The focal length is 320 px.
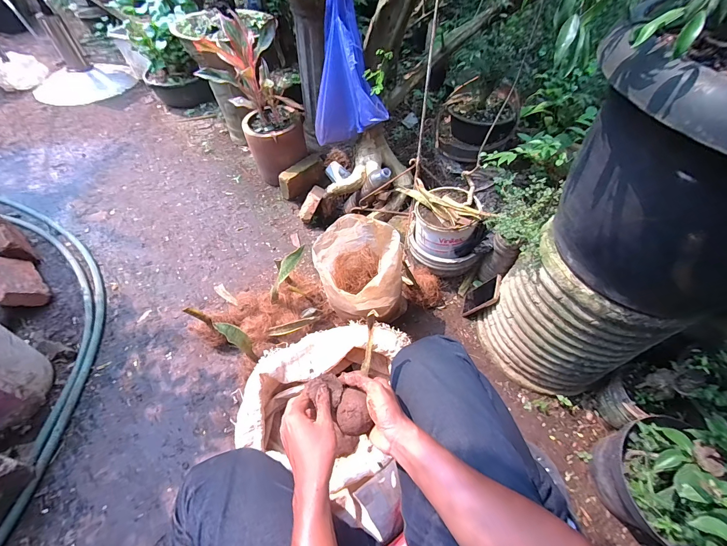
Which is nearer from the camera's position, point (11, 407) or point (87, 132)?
point (11, 407)

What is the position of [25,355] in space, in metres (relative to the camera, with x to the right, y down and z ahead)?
(-0.835, 0.204, 0.782)

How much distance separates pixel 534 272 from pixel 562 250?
0.093m

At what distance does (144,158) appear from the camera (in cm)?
148.1

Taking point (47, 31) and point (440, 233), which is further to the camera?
point (47, 31)

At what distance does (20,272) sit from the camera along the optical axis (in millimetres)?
989

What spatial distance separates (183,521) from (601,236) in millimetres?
751

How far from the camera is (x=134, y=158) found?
1.480 m

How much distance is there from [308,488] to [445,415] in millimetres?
224

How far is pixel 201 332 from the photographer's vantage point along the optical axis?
850 millimetres

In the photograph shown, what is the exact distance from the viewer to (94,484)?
0.708m

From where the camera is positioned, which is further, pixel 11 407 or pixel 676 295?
pixel 11 407

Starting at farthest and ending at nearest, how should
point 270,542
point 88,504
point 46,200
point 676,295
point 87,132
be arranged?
point 87,132, point 46,200, point 88,504, point 676,295, point 270,542

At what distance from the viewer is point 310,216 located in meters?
1.141

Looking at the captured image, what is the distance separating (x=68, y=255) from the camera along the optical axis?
1106 millimetres

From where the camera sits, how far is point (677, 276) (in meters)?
0.427

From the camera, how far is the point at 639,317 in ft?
1.741

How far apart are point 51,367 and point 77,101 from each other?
177.1 centimetres

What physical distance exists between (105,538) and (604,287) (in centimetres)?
108.1

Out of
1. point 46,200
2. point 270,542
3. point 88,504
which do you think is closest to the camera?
point 270,542

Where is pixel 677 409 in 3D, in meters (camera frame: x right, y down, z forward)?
(0.666, 0.290, 0.672)

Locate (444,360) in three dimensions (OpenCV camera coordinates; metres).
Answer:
(0.148, 0.159, 0.577)

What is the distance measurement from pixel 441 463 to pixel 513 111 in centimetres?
117.5
